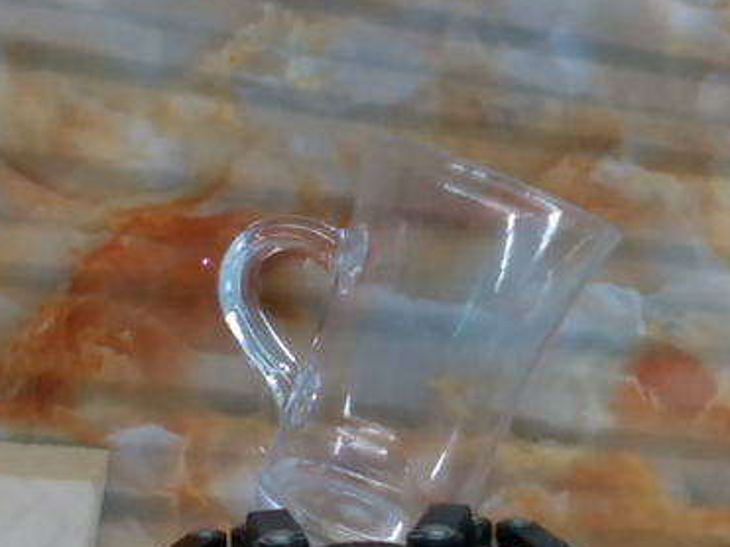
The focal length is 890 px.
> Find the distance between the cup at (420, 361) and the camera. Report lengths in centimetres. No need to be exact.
35 centimetres
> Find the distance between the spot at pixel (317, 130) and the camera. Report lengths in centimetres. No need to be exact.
35 centimetres
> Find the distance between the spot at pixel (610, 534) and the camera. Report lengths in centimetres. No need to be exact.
37 centimetres
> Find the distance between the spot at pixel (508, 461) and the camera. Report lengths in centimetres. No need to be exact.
36 centimetres
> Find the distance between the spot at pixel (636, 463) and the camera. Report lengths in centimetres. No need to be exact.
37 centimetres
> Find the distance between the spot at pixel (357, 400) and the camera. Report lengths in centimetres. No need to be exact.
35 centimetres
